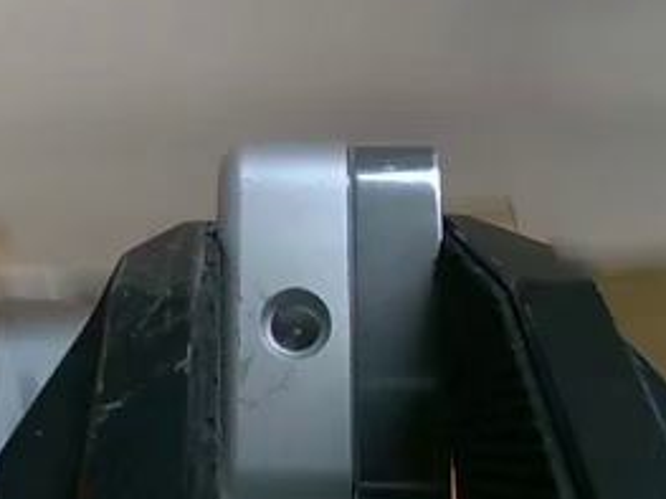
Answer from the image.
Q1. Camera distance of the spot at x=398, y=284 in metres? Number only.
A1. 0.09

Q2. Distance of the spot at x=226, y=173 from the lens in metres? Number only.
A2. 0.10

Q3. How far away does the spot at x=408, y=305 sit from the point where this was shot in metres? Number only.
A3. 0.09

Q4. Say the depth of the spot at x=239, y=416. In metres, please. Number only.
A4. 0.09

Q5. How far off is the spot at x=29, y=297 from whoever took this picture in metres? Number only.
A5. 0.15

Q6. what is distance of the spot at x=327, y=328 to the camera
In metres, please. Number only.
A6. 0.09

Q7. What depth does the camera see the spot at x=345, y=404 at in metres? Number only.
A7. 0.09

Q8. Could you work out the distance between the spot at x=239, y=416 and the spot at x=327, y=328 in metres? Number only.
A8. 0.01

